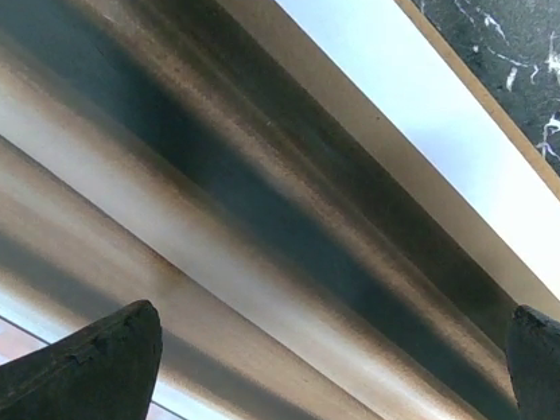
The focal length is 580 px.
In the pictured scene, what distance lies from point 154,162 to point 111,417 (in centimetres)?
5.5

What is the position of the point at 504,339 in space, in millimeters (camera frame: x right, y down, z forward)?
(65, 38, 161)

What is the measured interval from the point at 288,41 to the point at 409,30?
0.02 m

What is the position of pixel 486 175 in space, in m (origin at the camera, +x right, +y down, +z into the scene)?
(0.048, -0.008, 0.132)

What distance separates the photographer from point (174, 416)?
18.5cm

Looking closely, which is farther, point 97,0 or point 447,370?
point 447,370

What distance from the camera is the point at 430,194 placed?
13.6 centimetres

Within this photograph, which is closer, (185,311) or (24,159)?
(24,159)

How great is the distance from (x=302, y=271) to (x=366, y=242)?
0.061 feet

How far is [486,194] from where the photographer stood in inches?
5.30

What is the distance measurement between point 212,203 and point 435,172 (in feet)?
0.17

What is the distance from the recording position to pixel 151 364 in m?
0.14

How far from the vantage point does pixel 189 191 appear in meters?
0.14

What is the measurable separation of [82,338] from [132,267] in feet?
0.12

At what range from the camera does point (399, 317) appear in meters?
0.16

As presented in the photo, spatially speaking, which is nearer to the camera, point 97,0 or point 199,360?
point 97,0

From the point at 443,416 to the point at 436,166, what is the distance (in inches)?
3.65

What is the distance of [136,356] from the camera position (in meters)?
0.13

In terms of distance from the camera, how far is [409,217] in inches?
5.49

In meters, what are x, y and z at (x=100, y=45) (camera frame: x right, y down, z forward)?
(-0.035, -0.032, 0.120)

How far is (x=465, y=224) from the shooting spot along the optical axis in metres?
0.14
